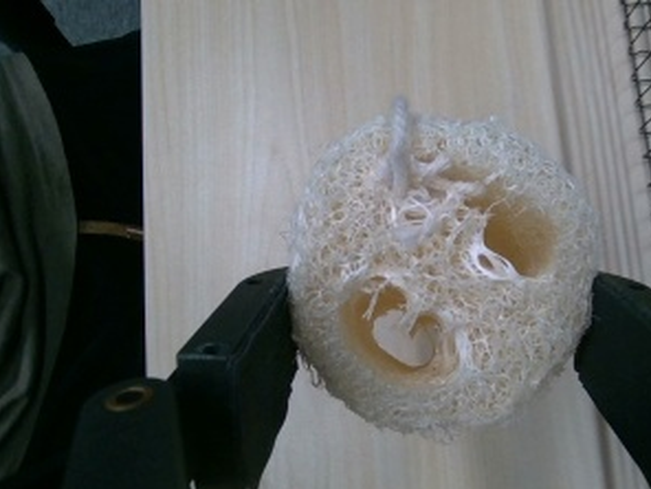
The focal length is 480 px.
Q1. What's the minimum gripper opening that fits around the loofah sponge?
1) 2.8 cm 2) 8.7 cm 3) 4.9 cm 4) 15.3 cm
A1. 3) 4.9 cm

Q2. I want to know how far the loofah sponge is from the camera.
1) 2.3 cm 2) 4.1 cm 3) 7.5 cm 4) 13.6 cm
A2. 3) 7.5 cm

